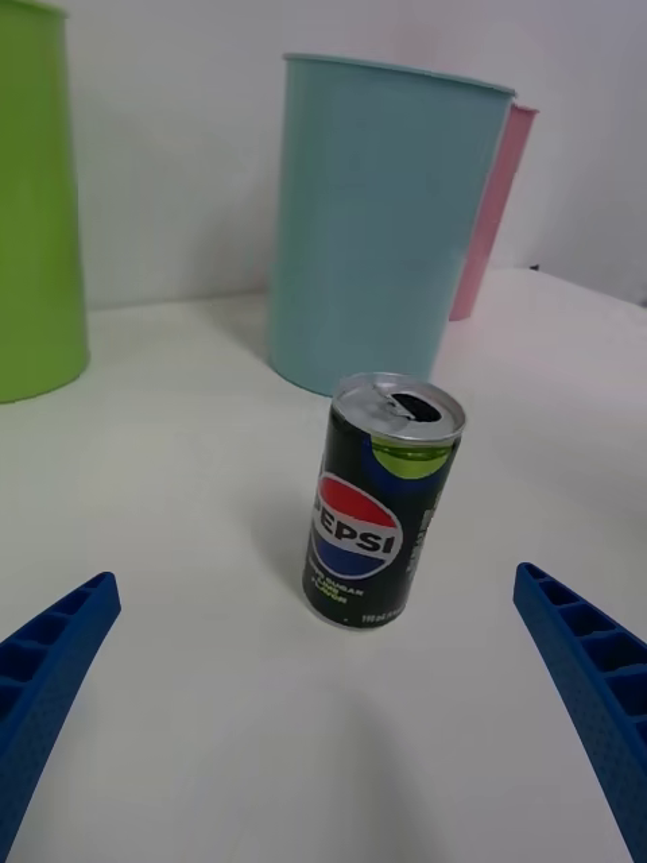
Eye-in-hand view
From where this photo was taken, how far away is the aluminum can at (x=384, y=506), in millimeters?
~199 mm
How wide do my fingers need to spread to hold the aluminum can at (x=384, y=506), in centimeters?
~5 cm
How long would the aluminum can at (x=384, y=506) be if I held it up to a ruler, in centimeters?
~11 cm
